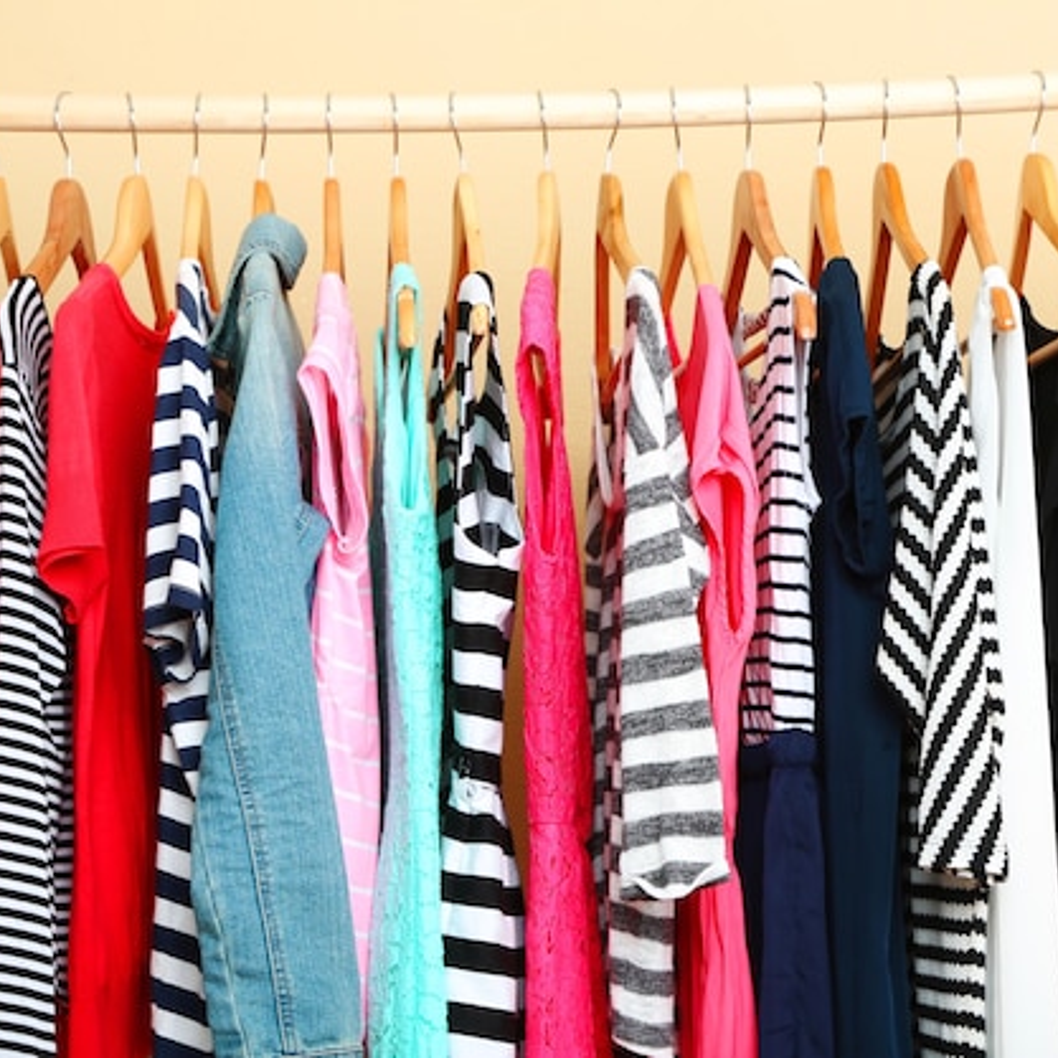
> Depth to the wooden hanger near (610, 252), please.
Approximately 1.94 m
